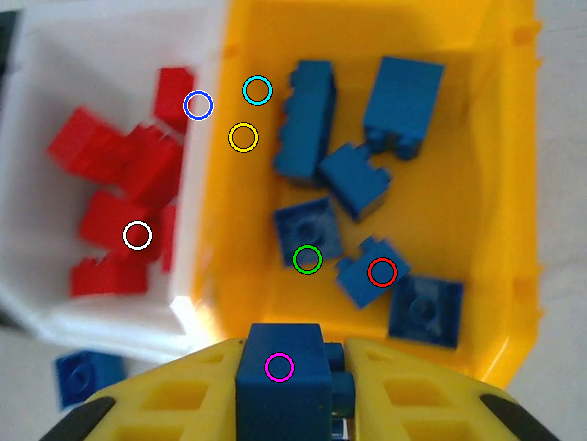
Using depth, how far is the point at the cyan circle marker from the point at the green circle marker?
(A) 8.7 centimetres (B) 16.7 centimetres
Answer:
(A) 8.7 centimetres
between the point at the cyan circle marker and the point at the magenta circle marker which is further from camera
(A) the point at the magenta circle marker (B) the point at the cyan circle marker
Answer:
(B) the point at the cyan circle marker
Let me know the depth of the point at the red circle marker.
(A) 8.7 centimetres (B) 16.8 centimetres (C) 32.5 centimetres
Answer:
(B) 16.8 centimetres
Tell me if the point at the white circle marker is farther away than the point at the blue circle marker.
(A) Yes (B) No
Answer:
(A) Yes
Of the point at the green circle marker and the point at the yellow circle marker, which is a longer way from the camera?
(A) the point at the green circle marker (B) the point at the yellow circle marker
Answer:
(A) the point at the green circle marker
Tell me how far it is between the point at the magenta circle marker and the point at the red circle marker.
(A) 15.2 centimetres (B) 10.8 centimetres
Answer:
(B) 10.8 centimetres
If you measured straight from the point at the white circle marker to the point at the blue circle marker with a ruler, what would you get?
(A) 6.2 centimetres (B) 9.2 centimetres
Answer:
(B) 9.2 centimetres
